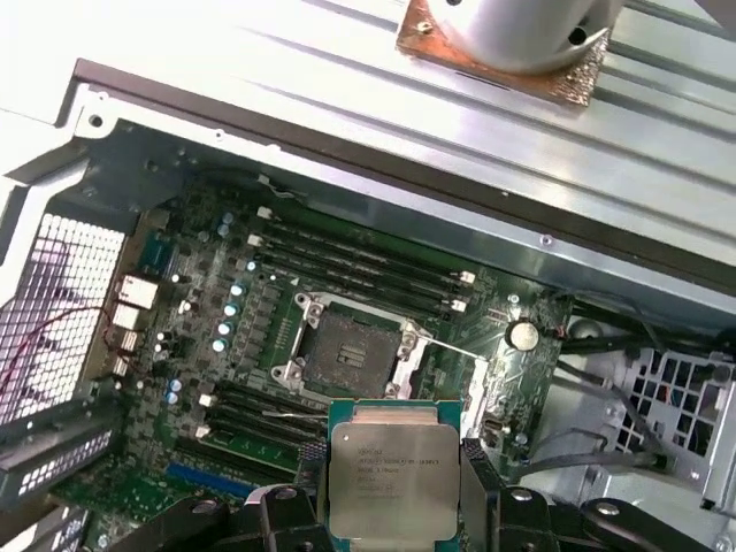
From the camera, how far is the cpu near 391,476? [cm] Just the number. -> 15.0
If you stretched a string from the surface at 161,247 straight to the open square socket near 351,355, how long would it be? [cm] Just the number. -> 15.6
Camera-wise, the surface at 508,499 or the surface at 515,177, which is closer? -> surface at 508,499
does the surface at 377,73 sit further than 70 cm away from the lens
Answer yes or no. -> No.
